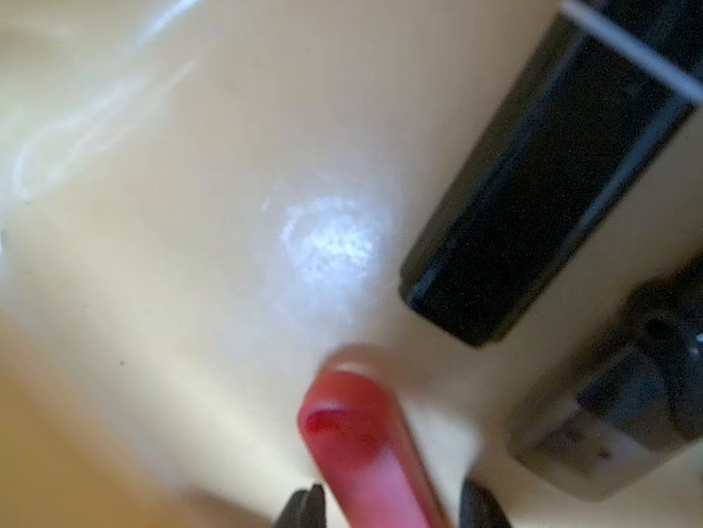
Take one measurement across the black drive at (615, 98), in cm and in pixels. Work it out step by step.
Physical size ≈ 1.8 cm
Endpoints: (538, 45), (671, 138)
Size in pixels = sqrt((671 - 538)^2 + (138 - 45)^2) = 162 px
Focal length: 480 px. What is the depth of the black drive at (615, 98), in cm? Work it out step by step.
Depth = focal length * physical size / size in pixels = 480 * 1.8 / 162 = 5.3 cm
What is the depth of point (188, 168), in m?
0.072
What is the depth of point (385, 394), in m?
0.082
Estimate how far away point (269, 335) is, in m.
0.085
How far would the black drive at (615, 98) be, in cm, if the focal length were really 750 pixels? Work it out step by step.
Depth = focal length * physical size / size in pixels = 750 * 1.8 / 162 = 8.3 cm
